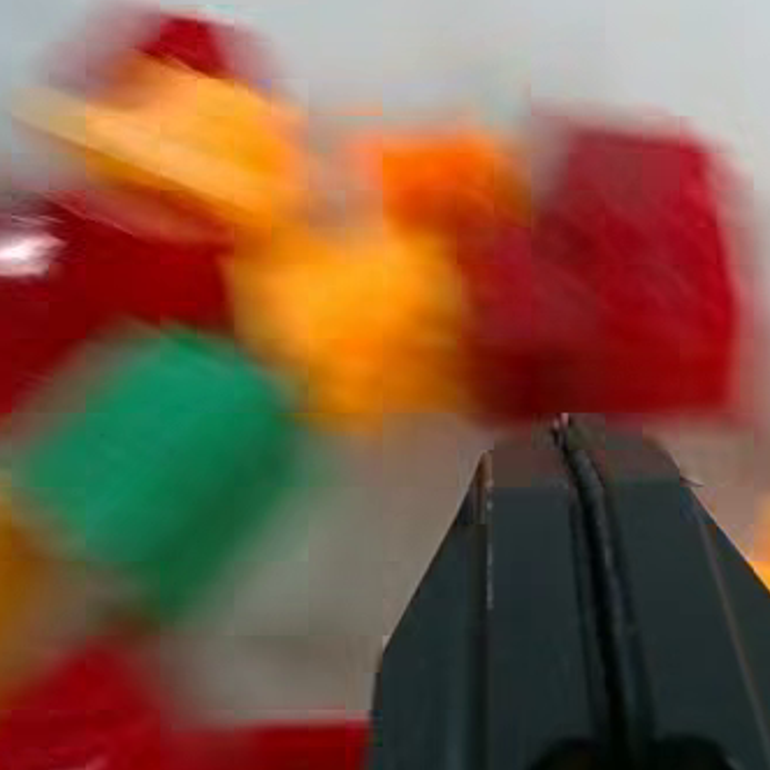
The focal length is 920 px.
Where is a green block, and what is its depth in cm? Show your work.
Position in the image: (158, 471)
Opposite edges: (72, 555), (267, 369)
Size in the image = sqrt((267 - 72)^2 + (555 - 369)^2) = 269 px
True size: about 4.0 cm
Distance from the camera = focal length * true size / size in the image = 920 * 4.0 / 269 = 13.7 cm
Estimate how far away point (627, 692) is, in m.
0.06
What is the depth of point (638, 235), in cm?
15.7
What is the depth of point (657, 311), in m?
0.15
